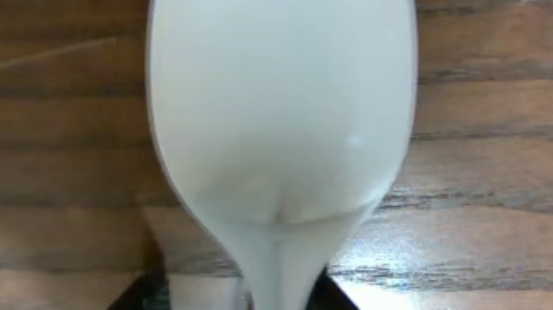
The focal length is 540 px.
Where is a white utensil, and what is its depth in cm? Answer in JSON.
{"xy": [283, 62], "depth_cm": 7.7}
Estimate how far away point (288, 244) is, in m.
0.09
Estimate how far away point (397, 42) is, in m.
0.08
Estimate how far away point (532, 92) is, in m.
0.09
